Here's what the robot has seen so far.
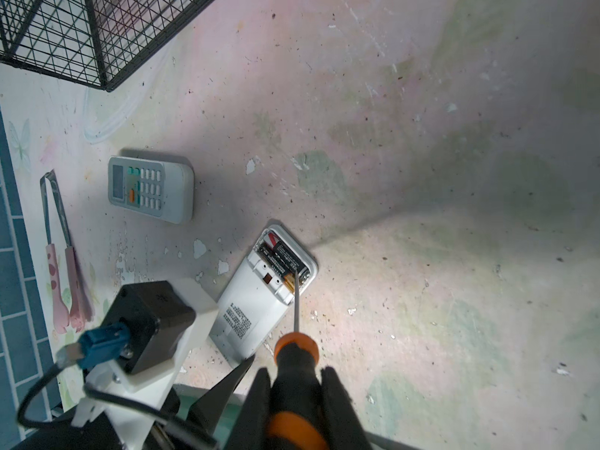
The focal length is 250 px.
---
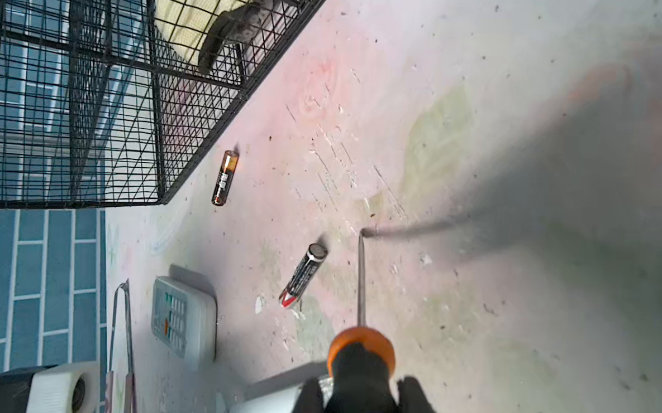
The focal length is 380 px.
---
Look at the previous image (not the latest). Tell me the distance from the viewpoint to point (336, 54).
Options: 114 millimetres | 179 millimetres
179 millimetres

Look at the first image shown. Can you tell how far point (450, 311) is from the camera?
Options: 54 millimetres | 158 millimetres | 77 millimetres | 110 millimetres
158 millimetres

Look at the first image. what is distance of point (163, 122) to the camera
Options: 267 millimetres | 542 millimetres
267 millimetres

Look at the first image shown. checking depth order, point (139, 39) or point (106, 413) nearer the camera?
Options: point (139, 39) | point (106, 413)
point (106, 413)

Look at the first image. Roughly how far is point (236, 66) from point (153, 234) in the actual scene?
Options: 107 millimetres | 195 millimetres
195 millimetres

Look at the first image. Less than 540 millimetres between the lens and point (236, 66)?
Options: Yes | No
Yes

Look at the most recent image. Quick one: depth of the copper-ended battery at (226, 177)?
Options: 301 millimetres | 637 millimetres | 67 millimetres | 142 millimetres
301 millimetres

